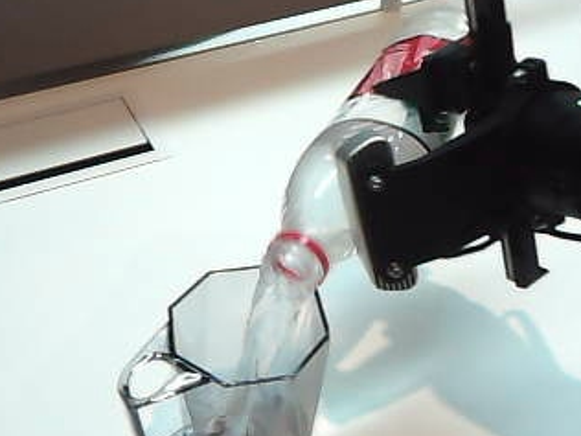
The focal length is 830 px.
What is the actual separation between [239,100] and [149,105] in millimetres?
82

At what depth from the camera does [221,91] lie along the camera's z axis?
76.8 centimetres

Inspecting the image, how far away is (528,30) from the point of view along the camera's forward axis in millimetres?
855

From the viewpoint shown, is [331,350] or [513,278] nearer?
[513,278]

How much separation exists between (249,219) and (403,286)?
0.241 m

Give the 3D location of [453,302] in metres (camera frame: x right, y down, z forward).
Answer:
(0.108, 0.056, 0.564)

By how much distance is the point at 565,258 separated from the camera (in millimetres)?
596

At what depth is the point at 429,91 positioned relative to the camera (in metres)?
0.418

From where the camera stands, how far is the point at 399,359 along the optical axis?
0.526 m

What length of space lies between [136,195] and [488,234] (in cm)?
32.4

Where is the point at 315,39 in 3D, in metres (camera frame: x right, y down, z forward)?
(0.025, -0.182, 0.843)

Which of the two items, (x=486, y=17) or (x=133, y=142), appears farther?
(x=133, y=142)

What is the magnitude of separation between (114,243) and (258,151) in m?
0.154

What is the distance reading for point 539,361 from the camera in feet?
1.723

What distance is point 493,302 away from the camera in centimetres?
56.4

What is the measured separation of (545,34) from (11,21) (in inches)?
20.33

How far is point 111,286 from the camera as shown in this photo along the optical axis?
57.3 cm

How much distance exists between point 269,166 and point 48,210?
7.01 inches

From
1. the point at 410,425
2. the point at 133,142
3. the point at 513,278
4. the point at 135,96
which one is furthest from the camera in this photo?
the point at 135,96

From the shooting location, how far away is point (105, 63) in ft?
2.642

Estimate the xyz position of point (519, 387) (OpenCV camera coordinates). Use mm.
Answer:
(136, 101, 510)

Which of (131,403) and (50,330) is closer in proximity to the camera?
(131,403)

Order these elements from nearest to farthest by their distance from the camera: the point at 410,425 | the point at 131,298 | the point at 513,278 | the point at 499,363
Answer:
the point at 513,278
the point at 410,425
the point at 499,363
the point at 131,298
